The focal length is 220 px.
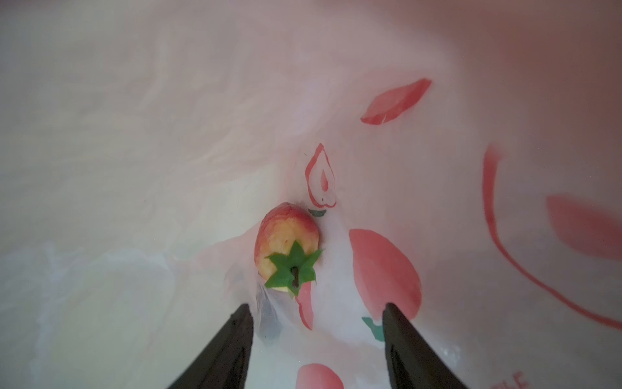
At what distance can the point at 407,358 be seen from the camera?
0.07 meters

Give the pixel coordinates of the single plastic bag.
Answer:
(168,135)

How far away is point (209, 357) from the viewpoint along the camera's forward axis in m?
0.06

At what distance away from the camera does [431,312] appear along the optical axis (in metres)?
0.11

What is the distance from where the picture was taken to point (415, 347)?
6.8cm

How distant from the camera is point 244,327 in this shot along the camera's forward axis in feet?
0.27
